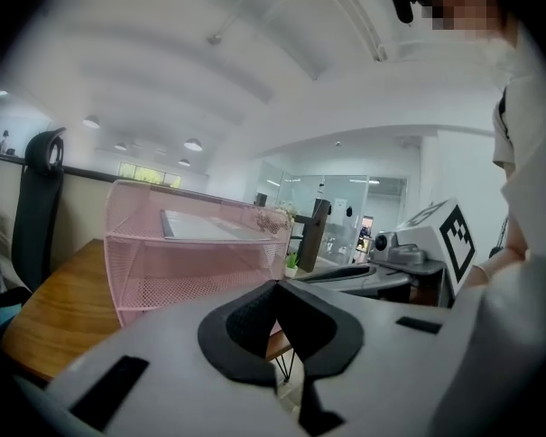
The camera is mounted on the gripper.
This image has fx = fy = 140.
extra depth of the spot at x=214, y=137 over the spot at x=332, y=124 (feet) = 9.3
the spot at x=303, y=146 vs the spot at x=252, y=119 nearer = spot at x=303, y=146
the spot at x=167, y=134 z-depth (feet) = 12.9
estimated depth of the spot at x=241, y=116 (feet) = 11.0
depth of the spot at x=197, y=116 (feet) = 10.8
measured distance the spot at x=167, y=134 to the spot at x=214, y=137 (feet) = 6.4
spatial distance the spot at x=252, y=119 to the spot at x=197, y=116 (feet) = 6.0
